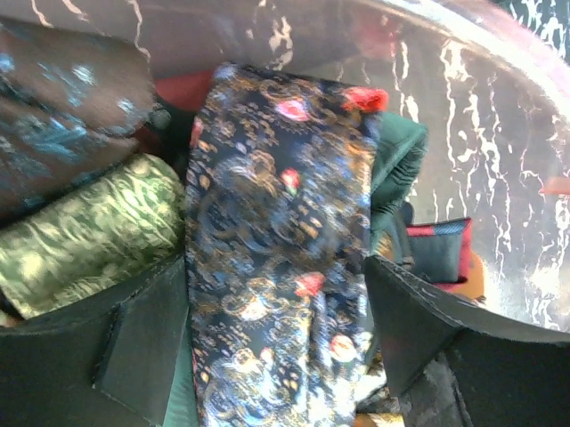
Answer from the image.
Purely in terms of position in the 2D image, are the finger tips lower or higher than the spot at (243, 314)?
higher
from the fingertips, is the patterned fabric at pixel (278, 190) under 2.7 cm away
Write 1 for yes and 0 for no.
0
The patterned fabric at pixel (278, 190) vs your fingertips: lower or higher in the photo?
higher
